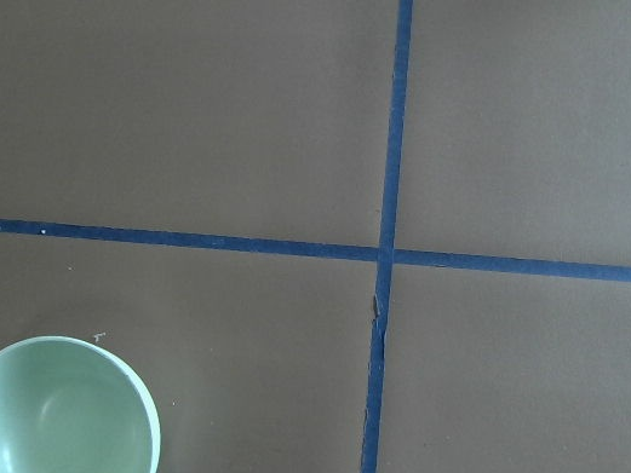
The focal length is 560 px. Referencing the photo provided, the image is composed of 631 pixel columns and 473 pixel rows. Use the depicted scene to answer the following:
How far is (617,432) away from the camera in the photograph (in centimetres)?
36.2

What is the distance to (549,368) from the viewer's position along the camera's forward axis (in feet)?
1.216

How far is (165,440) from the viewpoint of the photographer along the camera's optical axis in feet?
1.265

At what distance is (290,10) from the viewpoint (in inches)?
16.56

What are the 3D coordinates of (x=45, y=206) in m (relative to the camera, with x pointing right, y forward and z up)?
(-0.201, 0.416, 0.023)

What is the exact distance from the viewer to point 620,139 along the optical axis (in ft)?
1.272

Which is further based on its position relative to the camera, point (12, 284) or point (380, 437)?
point (12, 284)

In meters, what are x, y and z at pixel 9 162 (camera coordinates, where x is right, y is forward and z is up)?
(-0.232, 0.423, 0.056)

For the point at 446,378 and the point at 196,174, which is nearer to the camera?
the point at 446,378

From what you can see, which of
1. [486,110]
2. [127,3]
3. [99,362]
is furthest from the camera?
[127,3]

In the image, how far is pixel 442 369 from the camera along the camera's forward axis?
376 mm

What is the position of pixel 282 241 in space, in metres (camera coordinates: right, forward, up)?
(-0.023, 0.397, -0.003)

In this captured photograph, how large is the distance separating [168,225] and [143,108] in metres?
0.092

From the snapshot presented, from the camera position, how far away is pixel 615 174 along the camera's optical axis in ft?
1.262

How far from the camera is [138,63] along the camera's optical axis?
1.394 ft

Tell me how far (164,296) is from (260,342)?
78 mm

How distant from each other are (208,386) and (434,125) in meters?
0.243

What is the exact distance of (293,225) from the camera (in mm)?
398

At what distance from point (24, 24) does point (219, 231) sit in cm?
22.9

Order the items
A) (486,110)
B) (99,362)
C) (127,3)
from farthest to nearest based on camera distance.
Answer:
(127,3) > (486,110) > (99,362)

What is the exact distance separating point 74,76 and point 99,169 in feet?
0.253

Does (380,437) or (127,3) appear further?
(127,3)

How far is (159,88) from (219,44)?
56mm
